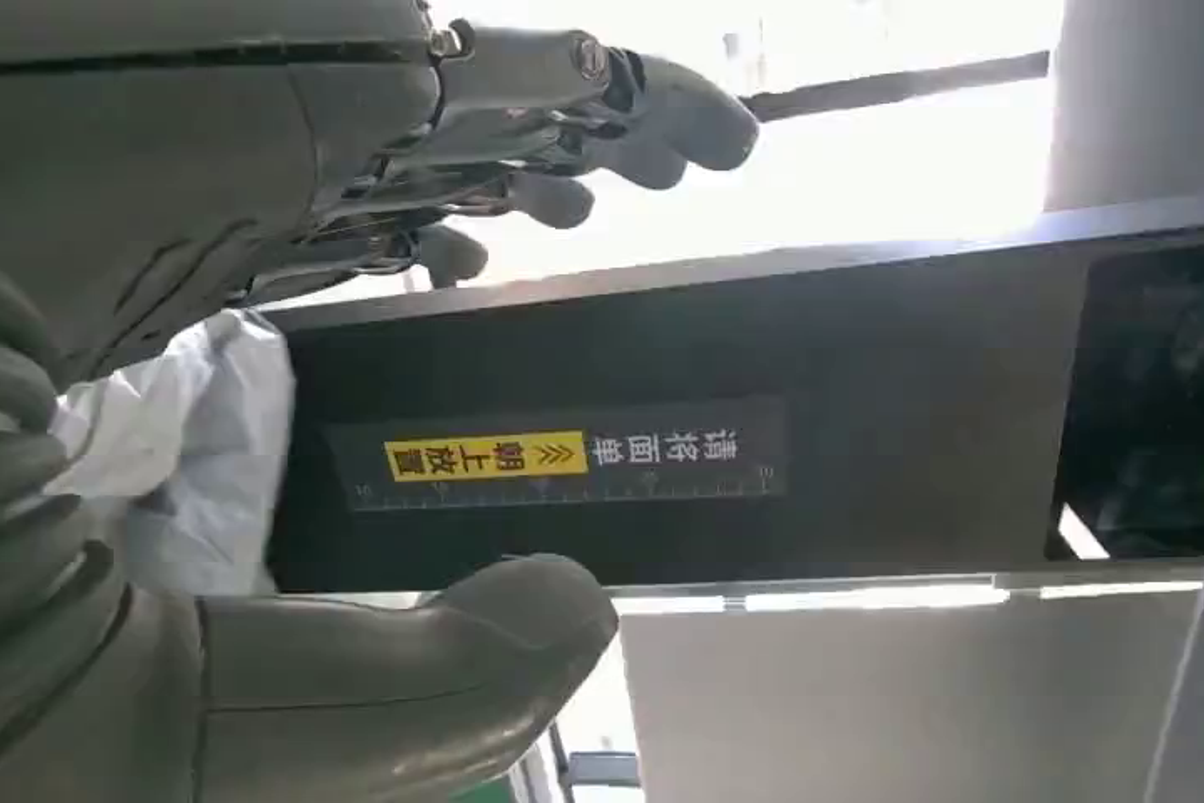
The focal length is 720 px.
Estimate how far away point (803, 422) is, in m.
0.276
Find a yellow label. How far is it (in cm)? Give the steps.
Pixel: (534, 452)
Edges: (388, 463), (585, 452)
Size in pixels = sqrt((585 - 388)^2 + (463 - 452)^2) = 197 px
Real size ≈ 8.9 cm
Distance from the camera = focal length * real size / size in pixels = 720 * 8.9 / 197 = 32.5 cm
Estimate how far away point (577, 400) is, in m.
0.288
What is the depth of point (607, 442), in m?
0.294
